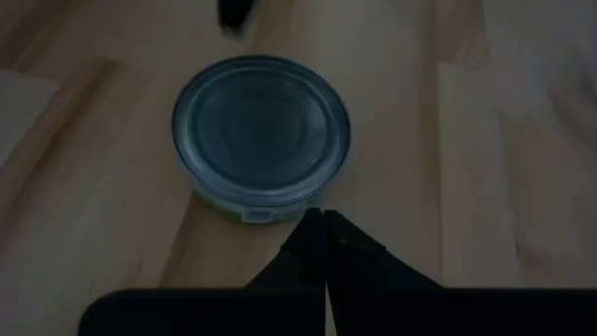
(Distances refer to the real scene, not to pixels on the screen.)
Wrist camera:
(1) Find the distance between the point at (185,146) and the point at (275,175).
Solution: 4 centimeters
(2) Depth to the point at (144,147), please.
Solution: 17 centimeters
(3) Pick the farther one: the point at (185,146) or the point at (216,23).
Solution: the point at (216,23)
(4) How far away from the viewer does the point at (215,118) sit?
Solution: 15 centimeters
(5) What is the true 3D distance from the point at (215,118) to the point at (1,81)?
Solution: 13 centimeters
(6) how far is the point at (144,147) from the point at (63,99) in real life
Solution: 5 centimeters
